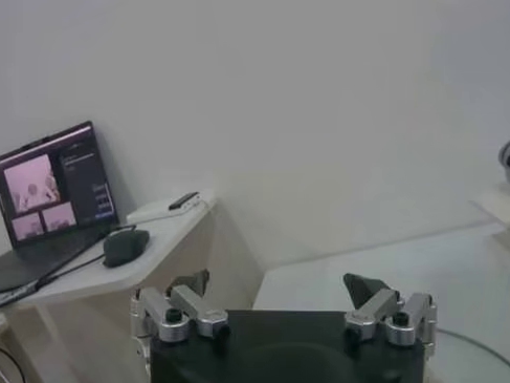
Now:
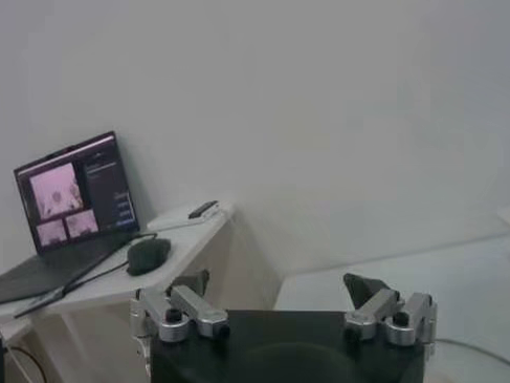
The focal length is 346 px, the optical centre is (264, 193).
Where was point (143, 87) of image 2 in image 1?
[121, 76]
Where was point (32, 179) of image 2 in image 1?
[6, 172]
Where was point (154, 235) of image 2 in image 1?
[133, 227]
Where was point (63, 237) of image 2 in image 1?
[40, 231]
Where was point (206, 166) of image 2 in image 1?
[187, 157]
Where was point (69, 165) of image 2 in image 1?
[45, 156]
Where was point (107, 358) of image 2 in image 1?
[87, 354]
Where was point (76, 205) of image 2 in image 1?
[53, 197]
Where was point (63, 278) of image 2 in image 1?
[37, 272]
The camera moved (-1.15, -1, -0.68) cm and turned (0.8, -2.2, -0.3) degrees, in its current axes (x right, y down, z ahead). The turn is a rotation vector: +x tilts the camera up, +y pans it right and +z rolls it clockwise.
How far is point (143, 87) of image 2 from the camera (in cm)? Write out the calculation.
In image 1: (121, 76)
Lens distortion: small
With the camera's turn undone = (121, 76) rotated by (-0.8, 2.2, 0.3) degrees = (138, 82)
Parallax in x = 138 - 143 = -5 px, too small to triangulate
Depth by eye ≈ 79.6 cm
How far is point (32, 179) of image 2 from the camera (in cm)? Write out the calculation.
In image 1: (6, 172)
Lens distortion: small
With the camera's turn undone = (6, 172) rotated by (-0.8, 2.2, 0.3) degrees = (26, 176)
Parallax in x = 26 - 32 = -6 px, too small to triangulate
Depth by eye ≈ 92.8 cm
